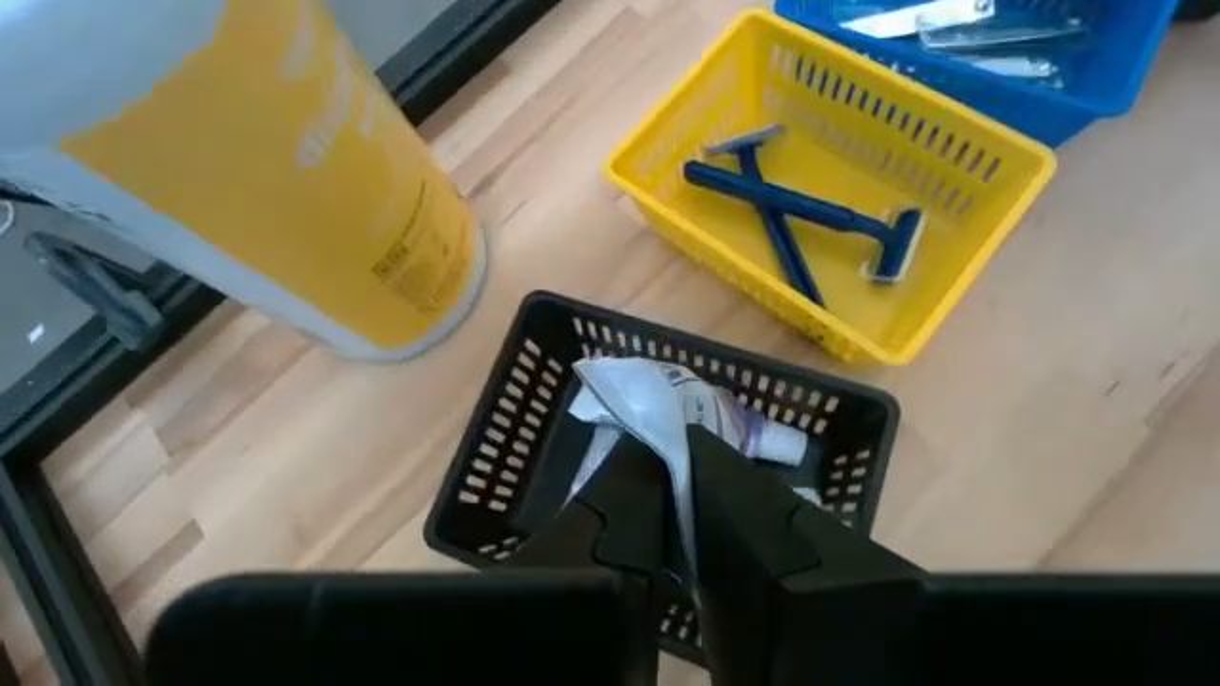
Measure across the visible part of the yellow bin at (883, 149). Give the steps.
Real size ≈ 15.2 cm
Opposite edges: (686, 77), (975, 275)
Size in the image = √((975 − 686)² + (275 − 77)²) = 350 px
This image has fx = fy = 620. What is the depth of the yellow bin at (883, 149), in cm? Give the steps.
Depth = focal length × real size ÷ size in the image = 620 × 15.2 ÷ 350 = 26.9 cm
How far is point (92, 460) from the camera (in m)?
0.336
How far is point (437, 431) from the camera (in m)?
0.310
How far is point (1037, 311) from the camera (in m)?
0.281
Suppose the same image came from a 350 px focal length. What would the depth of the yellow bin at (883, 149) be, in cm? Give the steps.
Depth = focal length × real size ÷ size in the image = 350 × 15.2 ÷ 350 = 15.2 cm
